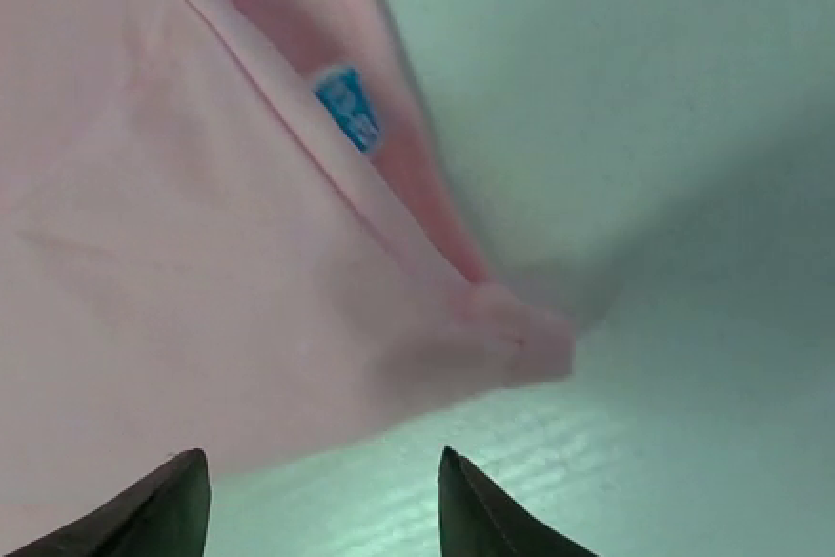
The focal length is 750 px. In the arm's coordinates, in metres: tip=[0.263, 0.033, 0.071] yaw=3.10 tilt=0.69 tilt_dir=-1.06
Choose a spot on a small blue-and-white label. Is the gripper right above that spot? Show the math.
Small blue-and-white label: pixel (338, 86)
Where the gripper would land: (417, 386)
Error right in the image ≈ -0.022 m
Error up in the image ≈ 0.075 m
Image right, in the arm's axes = (cos(yaw), sin(yaw)) = (cos(3.10), sin(3.10)) = (-0.999, 0.042)
Image up, in the arm's axes = (-sin(yaw), cos(yaw)) = (-0.042, -0.999)
Move = error right · image right + error up · image up = -0.022 · (-0.999, 0.042) + 0.075 · (-0.042, -0.999) = (0.019, -0.076) m
Goal = tip + move = (0.263, 0.033) + (0.019, -0.076) = (0.282, -0.043) m
Length of the move = √(0.019² + (-0.076)²) = 0.078 m
Lined up (within 0.02 m)? 0.078 ≥ 0.02, so no
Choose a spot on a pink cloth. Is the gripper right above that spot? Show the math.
Pink cloth: pixel (54, 220)
Where the gripper would land: (417, 386)
Error right in the image ≈ -0.118 m
Error up in the image ≈ 0.040 m
Image right, in the arm's axes = (cos(yaw), sin(yaw)) = (cos(3.10), sin(3.10)) = (-0.999, 0.042)
Image up, in the arm's axes = (-sin(yaw), cos(yaw)) = (-0.042, -0.999)
Move = error right · image right + error up · image up = -0.118 · (-0.999, 0.042) + 0.040 · (-0.042, -0.999) = (0.116, -0.045) m
Goal = tip + move = (0.263, 0.033) + (0.116, -0.045) = (0.379, -0.012) m
Length of the move = √(0.116² + (-0.045)²) = 0.124 m
Lined up (within 0.02 m)? 0.124 ≥ 0.02, so no
